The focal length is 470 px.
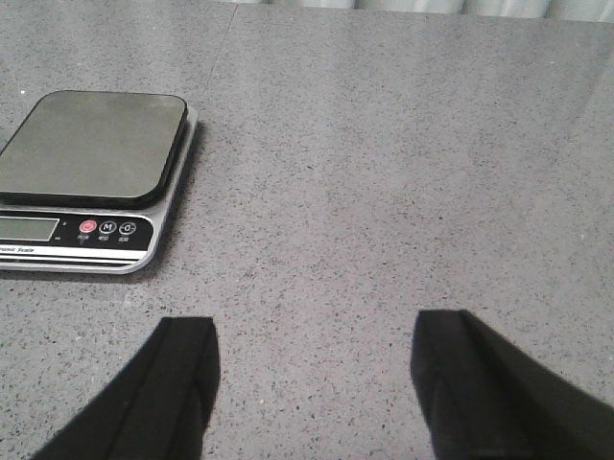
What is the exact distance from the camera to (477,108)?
518 mm

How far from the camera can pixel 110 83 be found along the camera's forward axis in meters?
0.531

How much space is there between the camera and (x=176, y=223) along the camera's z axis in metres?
0.386

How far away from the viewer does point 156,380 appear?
8.3 cm

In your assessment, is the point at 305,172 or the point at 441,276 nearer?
the point at 441,276

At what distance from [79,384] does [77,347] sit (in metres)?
0.027

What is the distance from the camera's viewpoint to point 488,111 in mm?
515

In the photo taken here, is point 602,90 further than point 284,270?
Yes

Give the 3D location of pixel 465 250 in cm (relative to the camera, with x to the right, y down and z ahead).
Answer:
(12.9, 2.5, 37.7)

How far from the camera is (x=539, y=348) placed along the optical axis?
1.048 feet

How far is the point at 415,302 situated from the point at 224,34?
45.0 cm

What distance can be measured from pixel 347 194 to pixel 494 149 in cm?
16.5

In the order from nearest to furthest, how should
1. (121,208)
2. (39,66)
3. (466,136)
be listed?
(121,208)
(466,136)
(39,66)

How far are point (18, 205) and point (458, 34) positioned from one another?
1.849 feet

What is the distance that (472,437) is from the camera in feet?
0.240

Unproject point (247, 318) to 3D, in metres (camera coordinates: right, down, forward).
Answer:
(-0.039, 0.069, 0.328)

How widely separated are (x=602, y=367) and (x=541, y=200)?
0.157 m

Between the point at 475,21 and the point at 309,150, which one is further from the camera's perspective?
the point at 475,21

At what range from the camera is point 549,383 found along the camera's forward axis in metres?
0.077

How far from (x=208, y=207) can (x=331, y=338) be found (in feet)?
0.516

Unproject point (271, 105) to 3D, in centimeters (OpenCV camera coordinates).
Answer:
(-3.6, -12.2, 51.1)

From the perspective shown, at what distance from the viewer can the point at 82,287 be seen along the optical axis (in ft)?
1.122

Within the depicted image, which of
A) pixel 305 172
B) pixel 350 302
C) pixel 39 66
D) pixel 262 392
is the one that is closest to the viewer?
pixel 262 392
